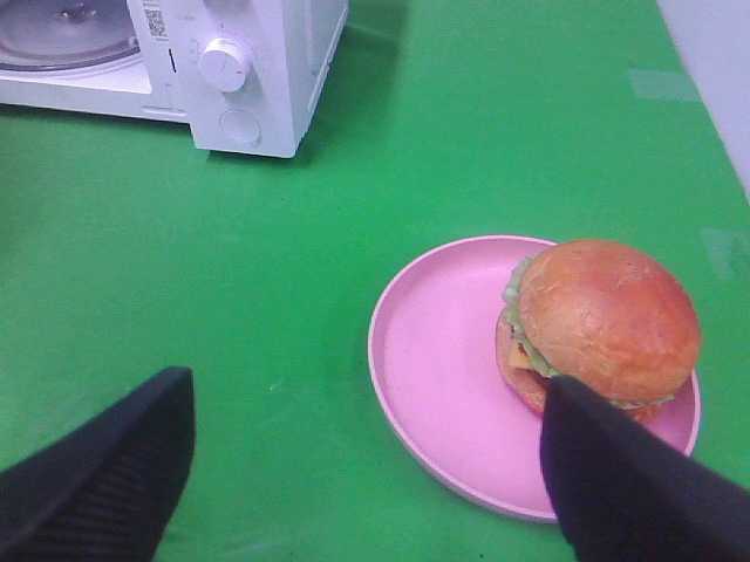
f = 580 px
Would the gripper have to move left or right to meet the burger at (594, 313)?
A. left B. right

B.

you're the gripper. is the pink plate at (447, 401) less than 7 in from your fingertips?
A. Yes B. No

B.

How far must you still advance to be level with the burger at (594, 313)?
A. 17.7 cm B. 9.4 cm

A.

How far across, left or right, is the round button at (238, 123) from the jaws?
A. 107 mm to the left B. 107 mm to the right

A.

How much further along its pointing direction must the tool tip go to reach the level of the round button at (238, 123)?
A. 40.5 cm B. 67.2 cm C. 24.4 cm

A.

